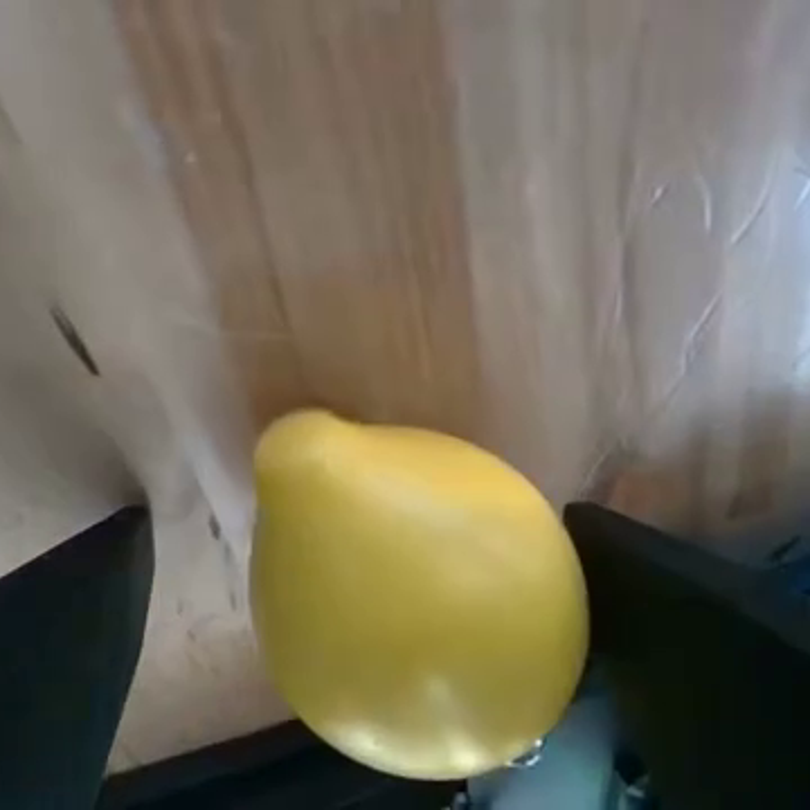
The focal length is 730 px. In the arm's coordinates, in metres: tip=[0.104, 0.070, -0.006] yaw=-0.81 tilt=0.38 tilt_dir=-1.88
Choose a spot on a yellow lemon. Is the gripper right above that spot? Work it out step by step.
Yellow lemon: at (417, 597)
Where the gripper would land: (373, 531)
Gap right in the picture: about -0.001 m
Gap up in the picture: about 0.012 m (measured parallel to the ground, though from here the point appears below the landing spot)
Picture right, in the arm's axes = (cos(yaw), sin(yaw)) = (cos(-0.81), sin(-0.81)) = (0.689, -0.724)
Picture up, in the arm's axes = (-sin(yaw), cos(yaw)) = (0.724, 0.689)
Move = gap right * picture right + gap up * picture up = -0.001 * (0.689, -0.724) + 0.012 * (0.724, 0.689) = (0.008, 0.009) m
Goal = tip + move = (0.104, 0.070) + (0.008, 0.009) = (0.112, 0.079) m
Distance to move = sqrt(0.008^2 + 0.009^2) = 0.012 m
Lined up (within 0.02 m)? 0.012 < 0.02, so yes
